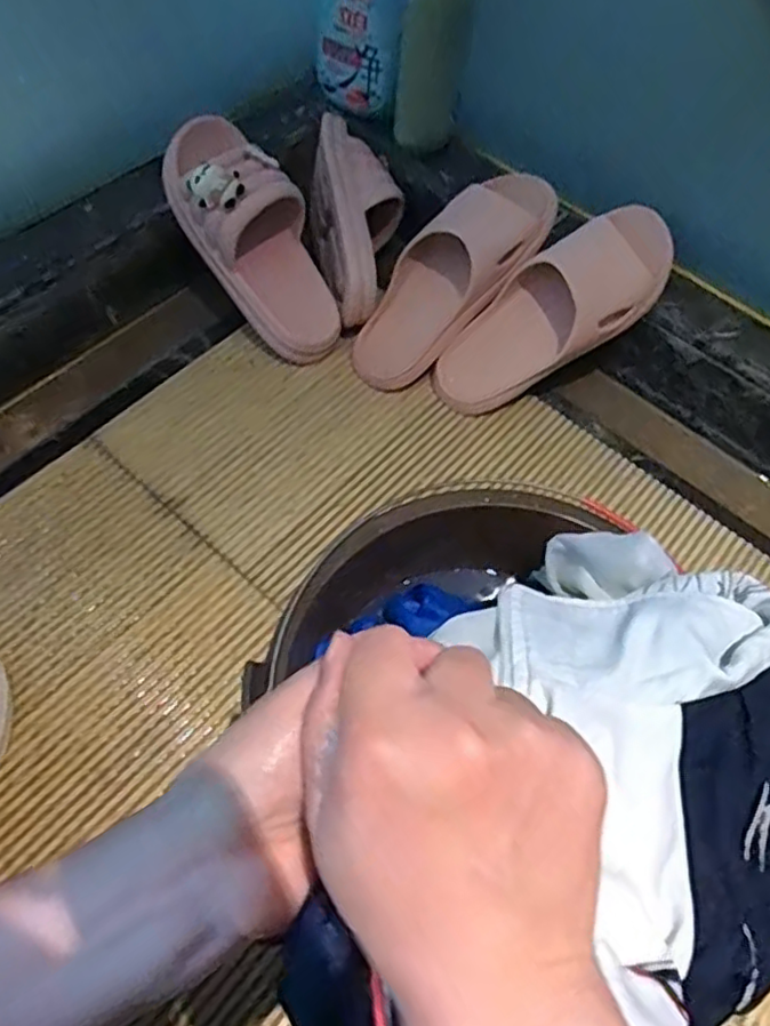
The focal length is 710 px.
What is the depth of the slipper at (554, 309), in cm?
68.9
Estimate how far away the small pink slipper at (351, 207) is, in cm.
75.8
